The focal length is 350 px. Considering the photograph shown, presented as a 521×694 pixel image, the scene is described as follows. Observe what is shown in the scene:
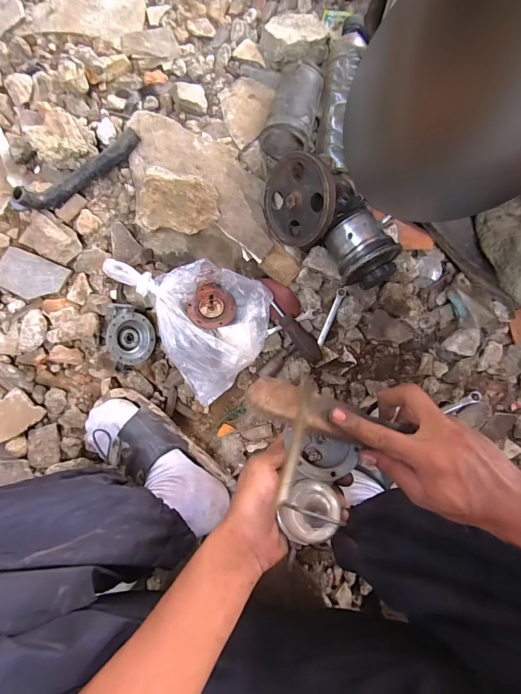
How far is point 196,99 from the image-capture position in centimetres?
58.1

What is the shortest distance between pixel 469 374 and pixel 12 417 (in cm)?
75.1

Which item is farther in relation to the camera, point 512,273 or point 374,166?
point 374,166

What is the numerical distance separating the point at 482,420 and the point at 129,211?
715 mm

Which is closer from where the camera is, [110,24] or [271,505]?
[271,505]

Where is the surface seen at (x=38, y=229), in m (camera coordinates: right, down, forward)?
(-0.345, -0.183, 0.544)

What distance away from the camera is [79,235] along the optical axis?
22.17 inches

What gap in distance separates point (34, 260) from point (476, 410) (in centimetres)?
79.2

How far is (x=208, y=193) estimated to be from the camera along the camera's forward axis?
54.5 centimetres

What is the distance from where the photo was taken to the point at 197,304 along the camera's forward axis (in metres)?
0.561

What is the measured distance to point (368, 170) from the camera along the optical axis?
0.607 metres

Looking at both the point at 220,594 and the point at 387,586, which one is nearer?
the point at 220,594

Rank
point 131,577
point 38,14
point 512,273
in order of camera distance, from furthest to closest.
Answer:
point 38,14 > point 512,273 > point 131,577

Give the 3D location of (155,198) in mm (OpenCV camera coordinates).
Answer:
(-161, -227, 534)

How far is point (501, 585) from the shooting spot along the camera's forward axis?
318mm

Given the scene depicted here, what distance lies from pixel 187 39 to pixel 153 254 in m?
0.374

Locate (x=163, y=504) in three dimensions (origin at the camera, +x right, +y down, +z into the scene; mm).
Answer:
(-120, 194, 431)

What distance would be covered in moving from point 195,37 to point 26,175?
14.44 inches

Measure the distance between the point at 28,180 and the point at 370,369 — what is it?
653 mm

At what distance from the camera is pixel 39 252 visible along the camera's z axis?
554 mm

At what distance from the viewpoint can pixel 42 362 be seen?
54.3cm

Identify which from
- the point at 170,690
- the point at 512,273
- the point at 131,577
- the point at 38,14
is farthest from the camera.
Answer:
the point at 38,14

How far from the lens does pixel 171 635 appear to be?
0.286 metres
